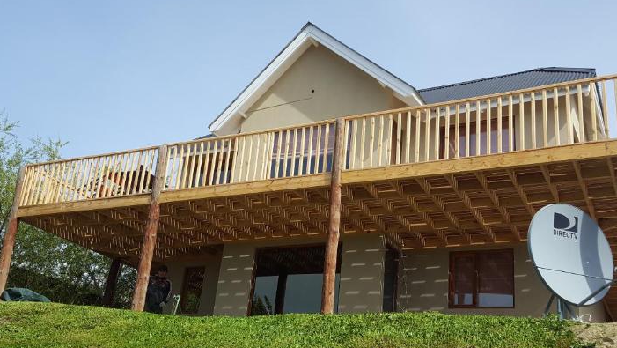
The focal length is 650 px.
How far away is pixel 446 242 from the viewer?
51.5 feet

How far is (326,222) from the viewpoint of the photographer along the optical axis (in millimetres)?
15738

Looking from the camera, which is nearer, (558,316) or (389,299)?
(558,316)

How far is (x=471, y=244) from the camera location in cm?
1551

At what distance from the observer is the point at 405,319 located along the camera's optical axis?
10.5 metres

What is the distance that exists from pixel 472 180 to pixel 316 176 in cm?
310

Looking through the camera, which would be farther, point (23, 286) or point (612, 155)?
point (23, 286)

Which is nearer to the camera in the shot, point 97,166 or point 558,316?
point 558,316

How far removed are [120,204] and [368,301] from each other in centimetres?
628

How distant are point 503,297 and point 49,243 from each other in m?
16.5

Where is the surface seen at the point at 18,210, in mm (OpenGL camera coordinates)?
(-7389, -921, -16669)

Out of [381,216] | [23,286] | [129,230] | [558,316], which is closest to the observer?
[558,316]

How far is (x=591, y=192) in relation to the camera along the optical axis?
12.4 m

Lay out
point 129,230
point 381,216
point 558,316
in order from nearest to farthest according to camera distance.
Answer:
1. point 558,316
2. point 381,216
3. point 129,230

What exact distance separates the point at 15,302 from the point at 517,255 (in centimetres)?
1126

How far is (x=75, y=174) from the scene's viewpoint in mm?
16520

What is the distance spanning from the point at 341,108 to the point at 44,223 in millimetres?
8468

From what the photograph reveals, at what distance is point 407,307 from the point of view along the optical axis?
1576 cm

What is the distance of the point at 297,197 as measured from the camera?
14.3m

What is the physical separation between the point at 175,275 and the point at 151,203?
209 inches

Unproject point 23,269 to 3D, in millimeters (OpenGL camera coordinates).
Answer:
(-10111, -3370, -23152)

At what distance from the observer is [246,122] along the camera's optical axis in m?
19.3

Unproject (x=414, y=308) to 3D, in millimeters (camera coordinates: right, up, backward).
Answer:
(2545, -3243, -15740)
